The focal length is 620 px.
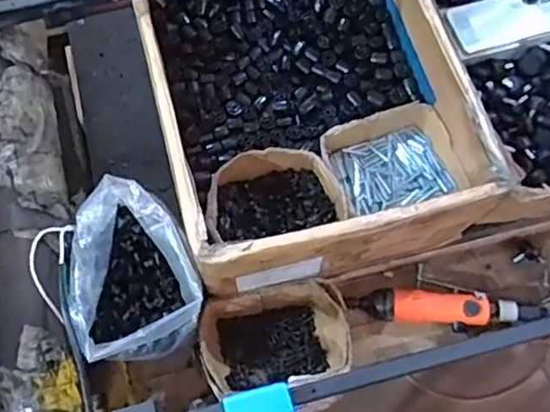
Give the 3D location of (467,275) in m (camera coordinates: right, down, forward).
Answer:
(0.253, 0.090, 0.852)

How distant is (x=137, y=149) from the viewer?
0.865 m

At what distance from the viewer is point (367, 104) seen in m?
0.842

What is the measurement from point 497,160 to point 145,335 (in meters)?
0.412

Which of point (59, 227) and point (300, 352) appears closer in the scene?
point (59, 227)

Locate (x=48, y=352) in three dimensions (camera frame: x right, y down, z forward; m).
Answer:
(-0.218, 0.140, 0.592)

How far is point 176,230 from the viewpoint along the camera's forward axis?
66.7 cm

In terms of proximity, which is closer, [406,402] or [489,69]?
[489,69]

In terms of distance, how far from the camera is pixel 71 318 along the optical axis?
62.1 cm

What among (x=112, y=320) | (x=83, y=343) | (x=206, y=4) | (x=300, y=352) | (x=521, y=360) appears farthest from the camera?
(x=521, y=360)

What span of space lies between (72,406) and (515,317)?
0.526 m

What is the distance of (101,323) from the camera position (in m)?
0.681

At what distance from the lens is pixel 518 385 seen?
133.7 cm

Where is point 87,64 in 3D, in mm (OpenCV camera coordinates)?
(-286, -216, 914)

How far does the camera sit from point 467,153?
29.18 inches

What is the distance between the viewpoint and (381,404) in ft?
4.585

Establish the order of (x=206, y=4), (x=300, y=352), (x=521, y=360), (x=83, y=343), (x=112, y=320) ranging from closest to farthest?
(x=83, y=343)
(x=112, y=320)
(x=300, y=352)
(x=206, y=4)
(x=521, y=360)

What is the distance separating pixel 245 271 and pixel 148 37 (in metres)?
0.293

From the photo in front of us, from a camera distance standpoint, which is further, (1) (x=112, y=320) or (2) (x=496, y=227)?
(2) (x=496, y=227)

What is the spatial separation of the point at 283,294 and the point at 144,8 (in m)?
0.385

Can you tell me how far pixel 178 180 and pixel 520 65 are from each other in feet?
1.659

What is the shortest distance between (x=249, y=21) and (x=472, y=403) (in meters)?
0.942

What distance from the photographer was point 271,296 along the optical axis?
0.776m
